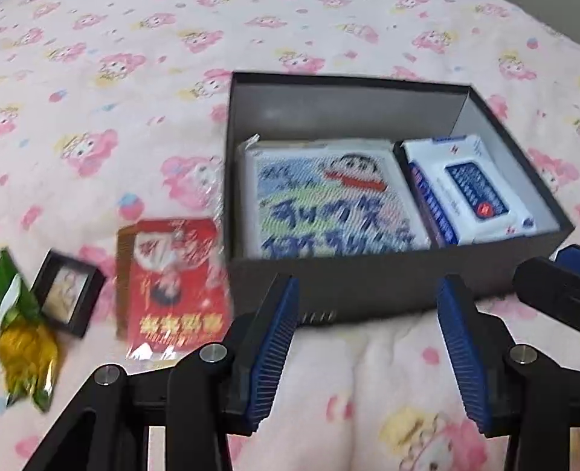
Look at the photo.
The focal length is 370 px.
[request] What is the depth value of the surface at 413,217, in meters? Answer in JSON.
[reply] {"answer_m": 0.351}
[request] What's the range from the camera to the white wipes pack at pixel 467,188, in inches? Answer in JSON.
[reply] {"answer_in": 13.5}
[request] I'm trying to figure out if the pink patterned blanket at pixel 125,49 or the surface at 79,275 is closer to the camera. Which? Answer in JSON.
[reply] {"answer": "surface at 79,275"}
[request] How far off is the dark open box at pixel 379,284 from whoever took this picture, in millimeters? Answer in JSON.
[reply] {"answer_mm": 272}
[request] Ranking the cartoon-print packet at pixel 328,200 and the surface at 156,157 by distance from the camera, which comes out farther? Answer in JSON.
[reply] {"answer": "surface at 156,157"}
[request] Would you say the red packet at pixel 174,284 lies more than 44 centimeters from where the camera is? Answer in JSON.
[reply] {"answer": false}
